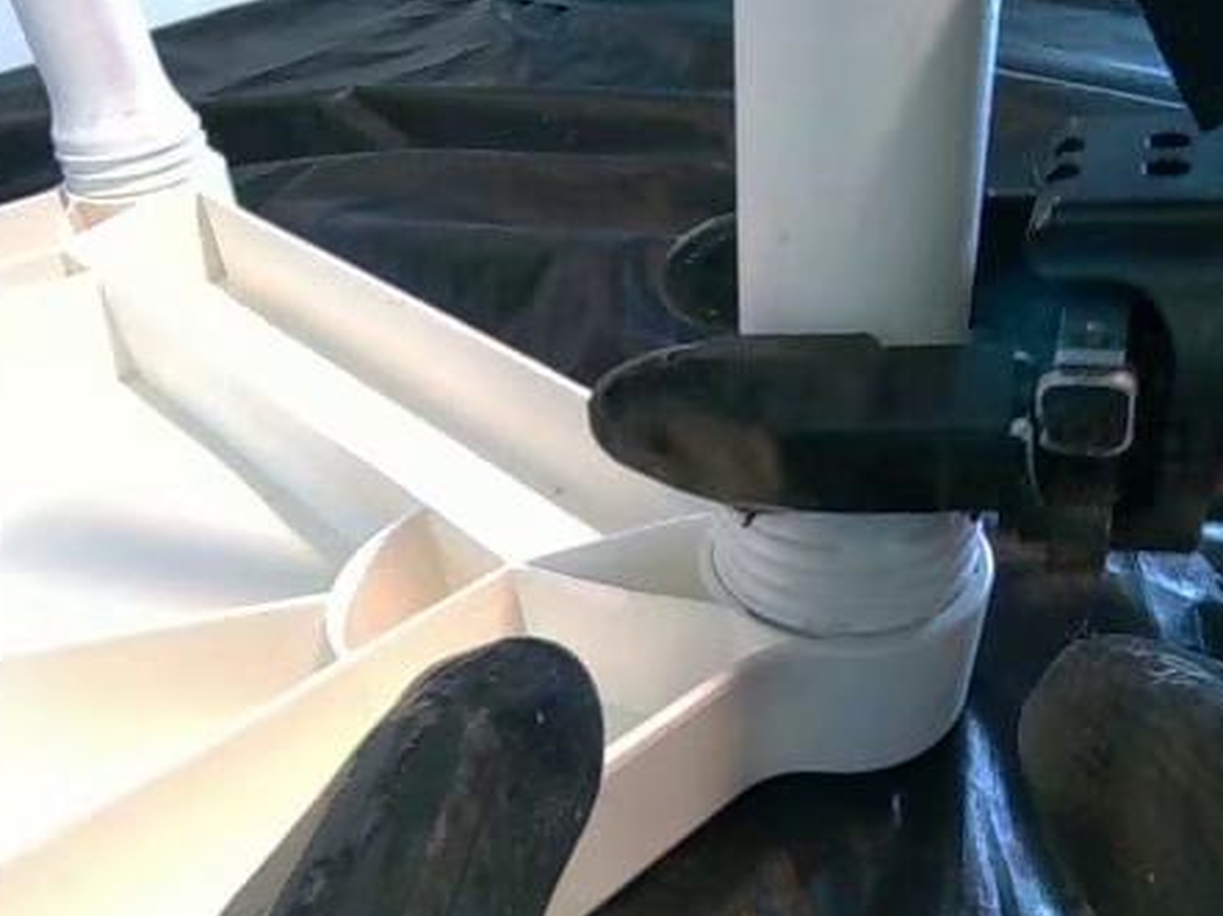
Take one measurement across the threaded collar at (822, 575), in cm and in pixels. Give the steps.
Actual span ≈ 4.3 cm
Endpoints: (703, 573), (961, 578)
Span in pixels = sqrt((961 - 703)^2 + (578 - 573)^2) = 258 px
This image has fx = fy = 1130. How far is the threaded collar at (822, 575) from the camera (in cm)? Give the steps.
Depth = focal length * actual span / span in pixels = 1130 * 4.3 / 258 = 18.8 cm
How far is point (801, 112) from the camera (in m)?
0.143
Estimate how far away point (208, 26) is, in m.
0.608
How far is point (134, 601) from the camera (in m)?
0.216
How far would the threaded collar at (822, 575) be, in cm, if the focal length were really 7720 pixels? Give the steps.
Depth = focal length * actual span / span in pixels = 7720 * 4.3 / 258 = 128.7 cm
